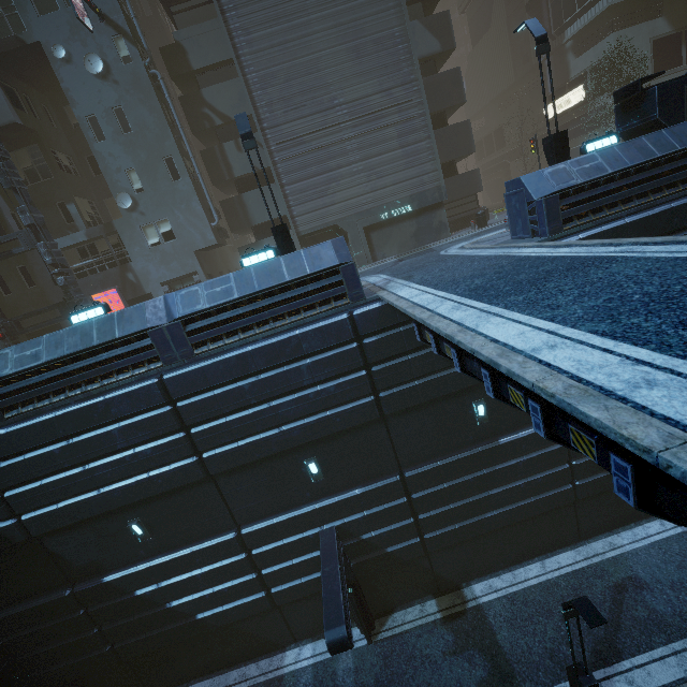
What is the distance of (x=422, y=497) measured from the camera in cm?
1217

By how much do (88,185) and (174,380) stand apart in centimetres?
2158

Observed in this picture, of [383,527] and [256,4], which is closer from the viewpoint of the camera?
[383,527]

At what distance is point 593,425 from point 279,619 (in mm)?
15117

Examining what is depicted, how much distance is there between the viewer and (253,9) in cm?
1714

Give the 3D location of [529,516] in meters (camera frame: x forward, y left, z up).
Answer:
(12.91, -7.00, -6.51)

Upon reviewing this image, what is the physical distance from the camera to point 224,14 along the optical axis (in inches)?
672

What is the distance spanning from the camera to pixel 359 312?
33.6 feet

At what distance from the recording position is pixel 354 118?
1897 cm

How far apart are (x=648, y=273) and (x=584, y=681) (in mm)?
9781

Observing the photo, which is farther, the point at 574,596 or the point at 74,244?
the point at 74,244

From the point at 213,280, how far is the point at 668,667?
57.1 feet

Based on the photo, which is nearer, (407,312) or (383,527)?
(407,312)

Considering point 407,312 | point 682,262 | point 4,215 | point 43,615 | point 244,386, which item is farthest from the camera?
point 4,215

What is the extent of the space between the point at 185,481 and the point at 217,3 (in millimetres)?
22001

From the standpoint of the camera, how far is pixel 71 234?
20.1 meters

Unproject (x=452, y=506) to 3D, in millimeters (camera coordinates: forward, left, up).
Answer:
(12445, -3947, -5892)

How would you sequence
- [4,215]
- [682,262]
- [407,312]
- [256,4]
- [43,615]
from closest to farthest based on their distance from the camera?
[682,262]
[407,312]
[43,615]
[256,4]
[4,215]

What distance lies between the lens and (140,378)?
10484 millimetres

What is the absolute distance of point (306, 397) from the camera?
10.8 meters

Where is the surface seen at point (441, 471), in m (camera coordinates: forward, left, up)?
(11.98, -3.43, -4.48)

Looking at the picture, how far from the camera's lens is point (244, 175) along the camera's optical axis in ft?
71.8

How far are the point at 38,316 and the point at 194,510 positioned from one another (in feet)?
59.8
